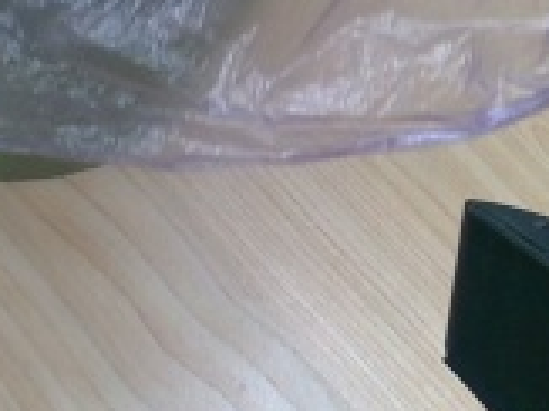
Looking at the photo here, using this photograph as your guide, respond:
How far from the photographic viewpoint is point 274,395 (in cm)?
21.6

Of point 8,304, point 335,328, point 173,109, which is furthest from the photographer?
point 335,328

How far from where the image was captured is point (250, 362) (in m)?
0.218

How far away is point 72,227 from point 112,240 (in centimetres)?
1.3

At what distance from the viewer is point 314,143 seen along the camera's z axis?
0.152 meters

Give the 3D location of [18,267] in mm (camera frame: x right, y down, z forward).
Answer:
(-74, 18, 202)

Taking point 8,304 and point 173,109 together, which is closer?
point 173,109

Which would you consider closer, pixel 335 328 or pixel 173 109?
pixel 173 109

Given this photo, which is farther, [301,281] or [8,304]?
[301,281]

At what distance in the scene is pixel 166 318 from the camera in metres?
0.213

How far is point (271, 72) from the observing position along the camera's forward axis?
0.148 m

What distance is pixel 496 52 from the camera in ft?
0.519

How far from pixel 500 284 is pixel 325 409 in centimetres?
13.5

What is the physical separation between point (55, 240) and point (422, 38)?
0.118 m

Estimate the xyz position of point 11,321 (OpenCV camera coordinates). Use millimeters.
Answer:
(-73, 32, 194)

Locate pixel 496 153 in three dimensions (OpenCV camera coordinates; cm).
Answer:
(8.2, -2.0, 30.2)

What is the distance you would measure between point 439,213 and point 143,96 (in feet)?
0.516

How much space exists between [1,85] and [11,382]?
8.8 cm

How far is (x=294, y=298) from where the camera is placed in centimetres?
23.5

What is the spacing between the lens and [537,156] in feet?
1.016

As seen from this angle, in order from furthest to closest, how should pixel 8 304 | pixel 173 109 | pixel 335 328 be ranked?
pixel 335 328 > pixel 8 304 > pixel 173 109

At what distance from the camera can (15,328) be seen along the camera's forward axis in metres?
0.193
